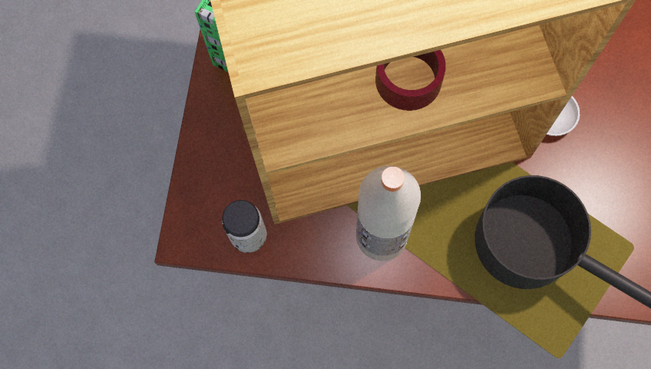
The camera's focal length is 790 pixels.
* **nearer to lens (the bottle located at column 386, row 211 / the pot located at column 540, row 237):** the bottle
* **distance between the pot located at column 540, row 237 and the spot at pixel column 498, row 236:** 0.2 ft
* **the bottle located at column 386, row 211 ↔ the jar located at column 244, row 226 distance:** 0.8 ft
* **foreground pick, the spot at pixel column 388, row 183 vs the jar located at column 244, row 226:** the spot at pixel column 388, row 183
